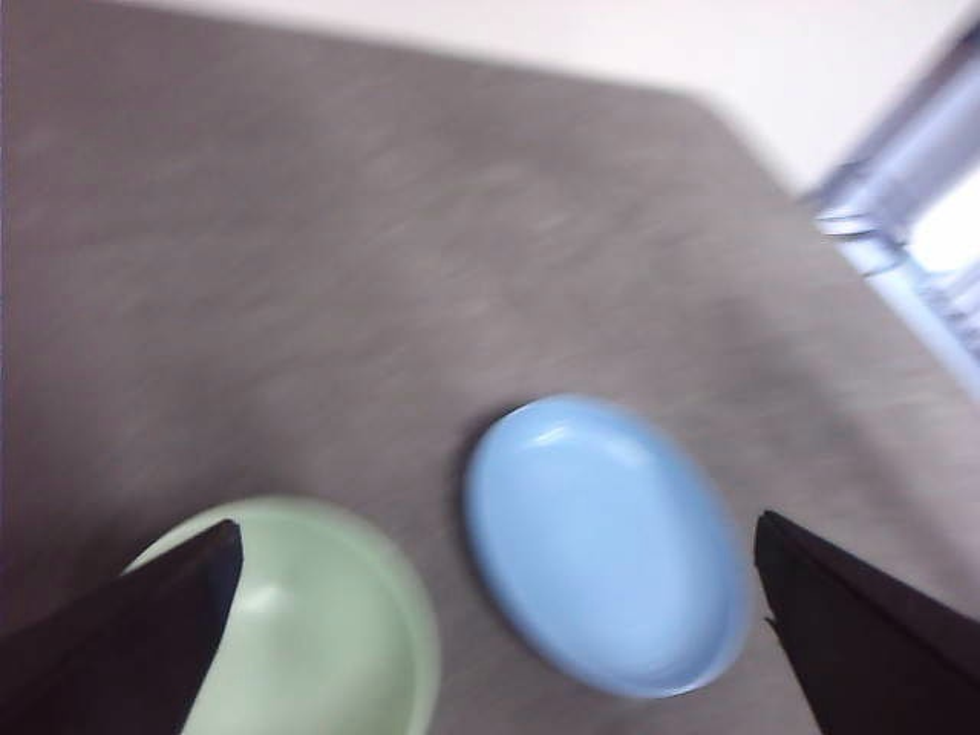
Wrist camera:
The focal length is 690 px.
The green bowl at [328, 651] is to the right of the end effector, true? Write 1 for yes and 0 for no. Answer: 0
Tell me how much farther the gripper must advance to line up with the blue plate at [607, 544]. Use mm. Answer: About 295 mm along the axis.
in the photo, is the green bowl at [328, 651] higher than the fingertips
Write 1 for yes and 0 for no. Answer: 0.
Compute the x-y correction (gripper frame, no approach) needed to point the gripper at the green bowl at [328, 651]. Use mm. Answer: Shift 87 mm left and 183 mm down.
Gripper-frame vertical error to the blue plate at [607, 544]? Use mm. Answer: Go 206 mm down.
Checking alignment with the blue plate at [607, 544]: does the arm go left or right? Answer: The blue plate at [607, 544]? right.
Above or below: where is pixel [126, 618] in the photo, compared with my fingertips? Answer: Pixel [126, 618] appears below the fingertips in the photo.
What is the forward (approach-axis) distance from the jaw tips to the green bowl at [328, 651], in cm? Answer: 17.1 cm along the approach axis.
